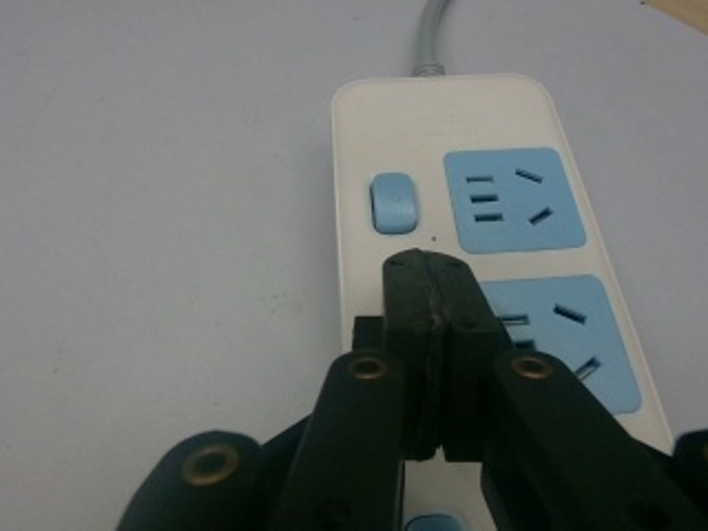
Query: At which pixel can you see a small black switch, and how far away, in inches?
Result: I can't answer that: there isn't a small black switch in the photo.
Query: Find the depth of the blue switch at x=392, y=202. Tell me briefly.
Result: I'd estimate 5.0 inches.
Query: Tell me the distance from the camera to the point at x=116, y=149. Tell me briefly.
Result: Depth: 7.1 inches.
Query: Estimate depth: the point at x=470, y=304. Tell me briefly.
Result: Looks like 3.1 inches.
